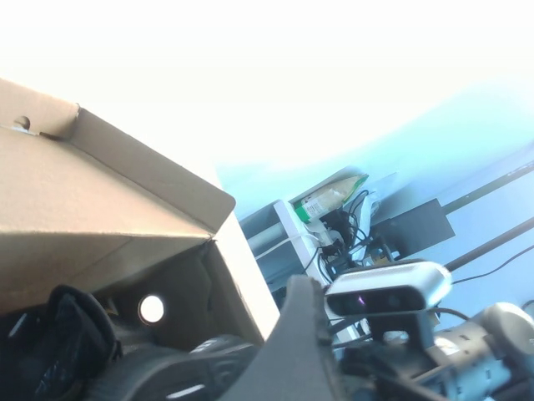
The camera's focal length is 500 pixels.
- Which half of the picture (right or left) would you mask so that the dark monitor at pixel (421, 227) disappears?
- Right.
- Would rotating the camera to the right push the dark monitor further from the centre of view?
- No.
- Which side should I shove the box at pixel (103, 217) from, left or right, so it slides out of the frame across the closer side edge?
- Right.
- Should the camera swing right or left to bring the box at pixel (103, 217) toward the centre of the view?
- Left.
